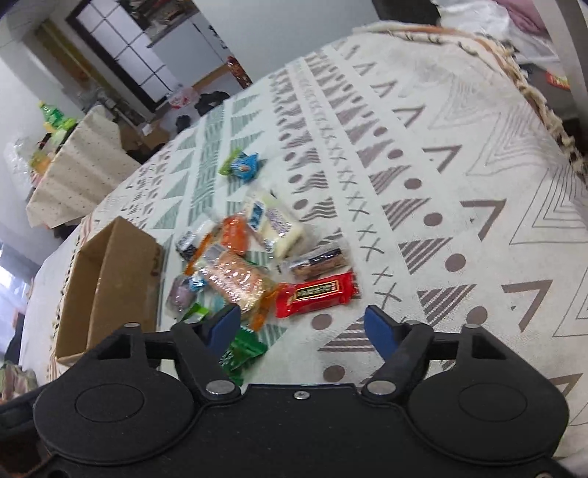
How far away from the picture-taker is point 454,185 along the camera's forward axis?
0.724ft

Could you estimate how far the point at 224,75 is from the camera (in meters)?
2.196

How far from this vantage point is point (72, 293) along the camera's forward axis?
31.8 centimetres

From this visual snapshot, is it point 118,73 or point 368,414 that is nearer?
point 368,414

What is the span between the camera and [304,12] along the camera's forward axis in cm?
107.4

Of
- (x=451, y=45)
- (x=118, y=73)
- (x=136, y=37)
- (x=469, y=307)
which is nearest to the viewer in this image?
(x=469, y=307)

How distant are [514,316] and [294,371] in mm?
182

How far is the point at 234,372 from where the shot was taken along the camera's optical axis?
9.08 inches

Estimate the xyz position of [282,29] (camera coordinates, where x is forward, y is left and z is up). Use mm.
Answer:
(1150, 102, 1138)

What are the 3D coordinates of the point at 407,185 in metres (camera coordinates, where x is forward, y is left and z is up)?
(0.247, -0.102, 0.054)

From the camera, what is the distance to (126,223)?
12.71 inches

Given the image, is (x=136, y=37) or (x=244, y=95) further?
(x=136, y=37)

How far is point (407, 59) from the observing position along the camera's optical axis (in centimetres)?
31.9

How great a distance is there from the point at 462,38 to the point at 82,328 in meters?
0.716

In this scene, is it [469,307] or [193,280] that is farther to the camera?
[193,280]

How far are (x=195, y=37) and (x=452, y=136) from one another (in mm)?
2680

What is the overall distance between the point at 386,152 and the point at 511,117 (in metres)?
0.151

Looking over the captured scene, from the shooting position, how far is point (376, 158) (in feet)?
0.927

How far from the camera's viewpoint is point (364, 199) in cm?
26.6

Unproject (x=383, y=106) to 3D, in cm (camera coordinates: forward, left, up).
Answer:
(31.6, -10.7, 17.6)

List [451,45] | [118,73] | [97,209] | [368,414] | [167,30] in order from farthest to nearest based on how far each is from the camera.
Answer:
[118,73] > [167,30] > [97,209] > [451,45] > [368,414]

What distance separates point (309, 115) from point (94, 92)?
3301 millimetres

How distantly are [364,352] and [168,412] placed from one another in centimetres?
17.7
